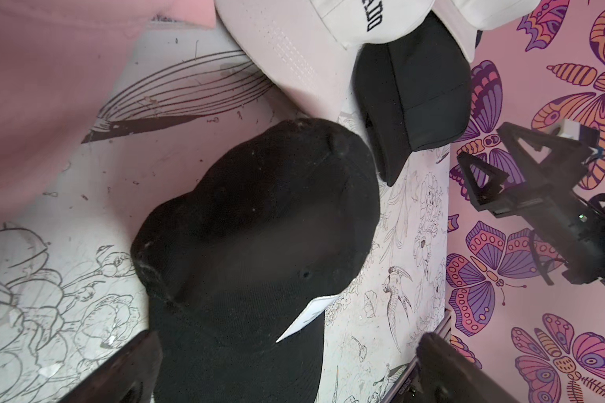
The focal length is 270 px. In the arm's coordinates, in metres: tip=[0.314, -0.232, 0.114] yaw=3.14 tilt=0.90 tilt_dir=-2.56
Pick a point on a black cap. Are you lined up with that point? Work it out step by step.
Black cap: at (245, 236)
Going straight down, the gripper lands at: (223, 309)
Error right in the picture ≈ 0.008 m
Error up in the picture ≈ 0.033 m
Picture right, in the arm's axes = (cos(yaw), sin(yaw)) = (cos(3.14), sin(3.14)) = (-1.000, 0.002)
Picture up, in the arm's axes = (-sin(yaw), cos(yaw)) = (-0.002, -1.000)
Move = error right × picture right + error up × picture up = 0.008 × (-1.000, 0.002) + 0.033 × (-0.002, -1.000) = (-0.008, -0.033) m
Target = tip + move = (0.314, -0.232) + (-0.008, -0.033) = (0.306, -0.265) m
Distance to move = √((-0.008)² + (-0.033)²) = 0.034 m
Lined up (within 0.02 m)? 0.034 ≥ 0.02, so no
